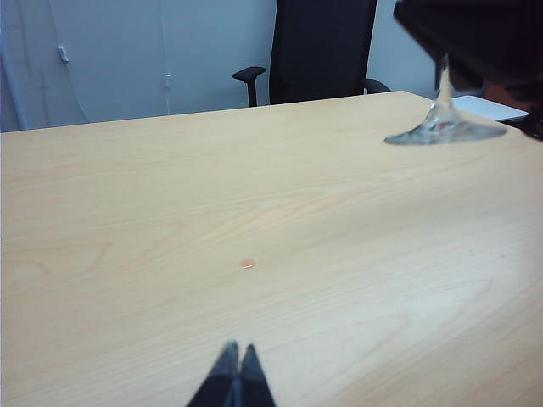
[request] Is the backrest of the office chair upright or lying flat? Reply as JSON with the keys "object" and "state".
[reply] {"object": "office chair backrest", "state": "upright"}
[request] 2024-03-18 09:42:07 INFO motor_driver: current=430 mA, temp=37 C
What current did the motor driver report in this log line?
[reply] The motor driver reported a current of 430 mA.
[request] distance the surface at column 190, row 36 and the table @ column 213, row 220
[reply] 5.3 ft.
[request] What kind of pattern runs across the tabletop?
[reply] The tabletop has a pale, light wood-grain pattern.
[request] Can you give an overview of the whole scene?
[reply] A broad, pale wooden table fills most of the view, with a small reddish mark on its surface. Behind it are a black office chair and a grey-blue wall with cables on it. A blurry dark object with a clear, flared piece below it comes in from the upper right, and two dark pointed tips show at the bottom edge.
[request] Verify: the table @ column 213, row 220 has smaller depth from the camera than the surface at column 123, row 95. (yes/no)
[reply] Yes.
